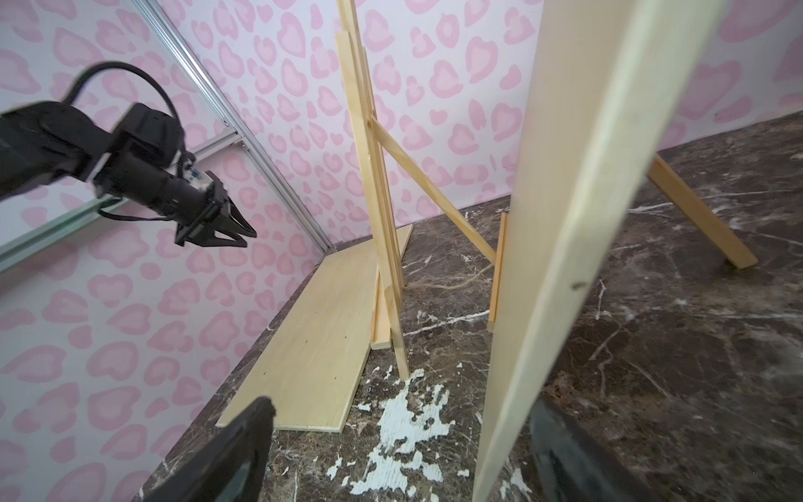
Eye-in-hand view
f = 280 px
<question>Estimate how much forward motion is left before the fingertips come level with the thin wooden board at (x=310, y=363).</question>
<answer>29.1 cm</answer>
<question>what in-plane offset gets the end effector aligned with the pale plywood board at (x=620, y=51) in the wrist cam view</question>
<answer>3.0 cm right, 9.4 cm up</answer>
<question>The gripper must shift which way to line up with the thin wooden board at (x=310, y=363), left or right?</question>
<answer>Left</answer>
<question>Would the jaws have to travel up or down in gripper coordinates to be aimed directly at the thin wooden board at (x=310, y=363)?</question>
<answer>Down</answer>
